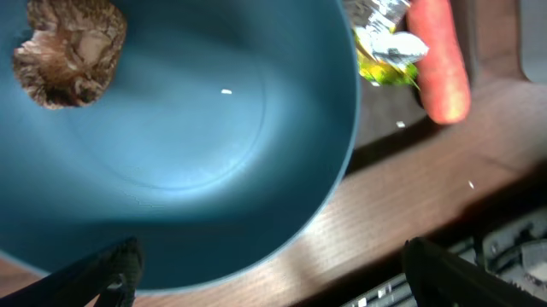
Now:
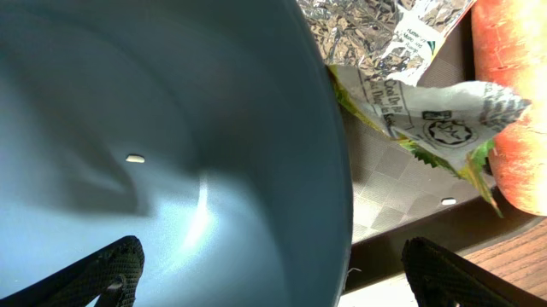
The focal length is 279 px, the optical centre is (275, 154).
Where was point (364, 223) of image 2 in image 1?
hidden
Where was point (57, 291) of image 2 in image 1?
on the gripper
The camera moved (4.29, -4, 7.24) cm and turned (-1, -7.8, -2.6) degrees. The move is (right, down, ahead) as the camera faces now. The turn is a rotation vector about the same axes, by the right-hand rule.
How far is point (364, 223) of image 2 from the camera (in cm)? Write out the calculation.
Same point in image 1: hidden, so can't triangulate
Depth ≈ 12.4 cm
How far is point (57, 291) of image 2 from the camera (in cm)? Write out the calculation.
Same point in image 1: it moves with the camera, so can't triangulate
Depth ≈ 6.0 cm
